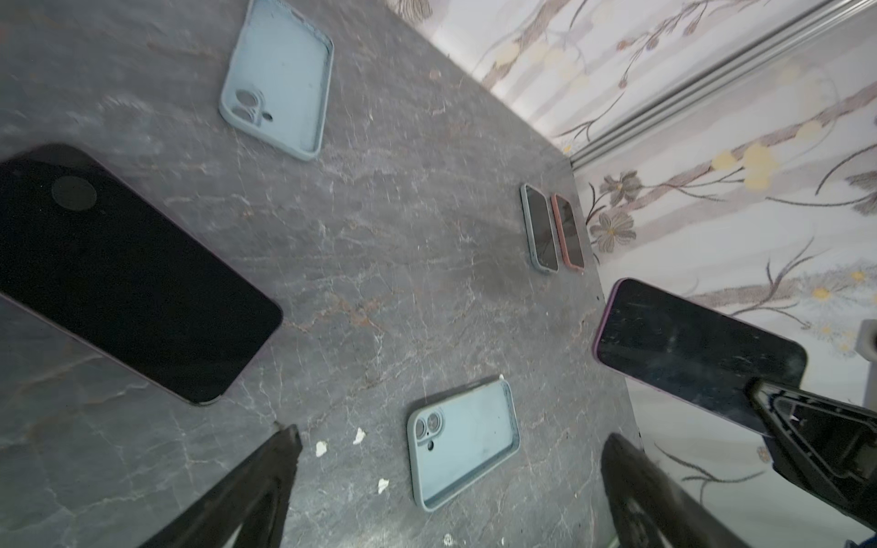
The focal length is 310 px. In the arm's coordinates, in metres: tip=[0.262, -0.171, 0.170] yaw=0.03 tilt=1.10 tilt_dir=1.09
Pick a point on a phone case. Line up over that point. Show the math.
Phone case: at (467, 427)
Spot straight below the gripper: (271, 434)
Error right in the image ≈ 0.184 m
Error up in the image ≈ 0.000 m
Image right, in the arm's axes = (cos(yaw), sin(yaw)) = (cos(0.03), sin(0.03)) = (1.000, 0.030)
Image up, in the arm's axes = (-sin(yaw), cos(yaw)) = (-0.030, 1.000)
Move = error right · image right + error up · image up = 0.184 · (1.000, 0.030) + 0.000 · (-0.030, 1.000) = (0.184, 0.006) m
Target = tip + move = (0.262, -0.171) + (0.184, 0.006) = (0.446, -0.165) m
Length of the move = √(0.184² + 0.006²) = 0.184 m
Lined up to begin with (within 0.02 m)? 0.184 ≥ 0.02, so no
